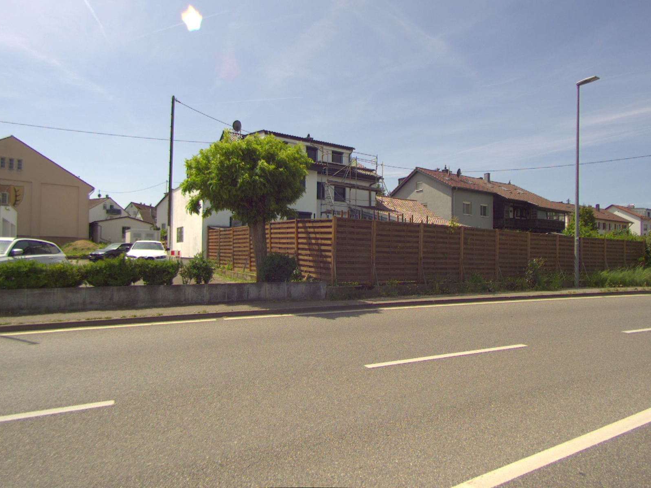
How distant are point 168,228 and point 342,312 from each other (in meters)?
20.5

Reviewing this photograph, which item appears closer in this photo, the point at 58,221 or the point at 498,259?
the point at 498,259

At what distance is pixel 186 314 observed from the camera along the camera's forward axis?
790 cm

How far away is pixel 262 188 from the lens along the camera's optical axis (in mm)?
9985

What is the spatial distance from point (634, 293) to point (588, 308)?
5.45 m

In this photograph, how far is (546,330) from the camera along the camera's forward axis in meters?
7.50

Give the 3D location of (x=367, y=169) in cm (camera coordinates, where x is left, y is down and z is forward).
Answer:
(-336, -579, 3254)

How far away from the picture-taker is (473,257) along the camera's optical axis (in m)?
14.2

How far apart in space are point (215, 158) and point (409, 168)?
120ft

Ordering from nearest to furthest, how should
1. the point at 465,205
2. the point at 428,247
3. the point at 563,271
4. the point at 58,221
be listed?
the point at 428,247 → the point at 563,271 → the point at 465,205 → the point at 58,221

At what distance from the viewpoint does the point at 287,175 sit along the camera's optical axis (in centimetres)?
1026

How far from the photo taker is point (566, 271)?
1701 centimetres

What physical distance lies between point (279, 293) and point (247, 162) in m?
3.31

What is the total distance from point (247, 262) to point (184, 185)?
6.14 meters

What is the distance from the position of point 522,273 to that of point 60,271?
48.9ft

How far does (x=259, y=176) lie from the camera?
371 inches

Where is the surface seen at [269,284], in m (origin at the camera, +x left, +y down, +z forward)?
(1.44, 1.00, 10.25)

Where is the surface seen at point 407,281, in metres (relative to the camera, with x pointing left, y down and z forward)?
(-2.46, 1.08, 12.24)

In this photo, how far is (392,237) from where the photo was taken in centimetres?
1223

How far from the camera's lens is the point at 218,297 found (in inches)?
377

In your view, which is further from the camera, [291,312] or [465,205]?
[465,205]

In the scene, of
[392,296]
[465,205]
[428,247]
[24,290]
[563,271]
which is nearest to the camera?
[24,290]

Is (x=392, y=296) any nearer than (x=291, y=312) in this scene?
No
